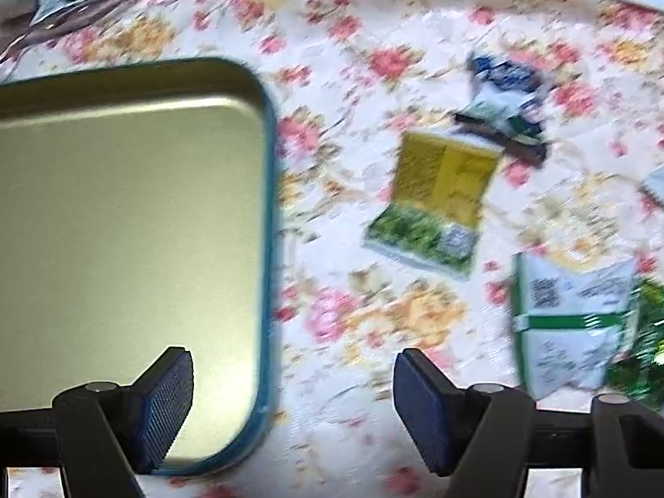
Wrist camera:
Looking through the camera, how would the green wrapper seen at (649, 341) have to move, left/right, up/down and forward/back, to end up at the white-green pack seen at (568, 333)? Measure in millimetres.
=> Left by 48 millimetres, up by 8 millimetres, back by 8 millimetres.
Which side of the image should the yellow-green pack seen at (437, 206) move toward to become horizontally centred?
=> Left.
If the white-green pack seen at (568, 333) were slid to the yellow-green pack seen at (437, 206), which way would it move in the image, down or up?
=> Up.
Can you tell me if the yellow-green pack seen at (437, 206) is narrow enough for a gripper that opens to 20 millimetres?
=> Nope.
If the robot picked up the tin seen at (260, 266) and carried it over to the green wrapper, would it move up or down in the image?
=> Down.
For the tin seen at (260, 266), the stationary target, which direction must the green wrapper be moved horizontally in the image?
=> Left.
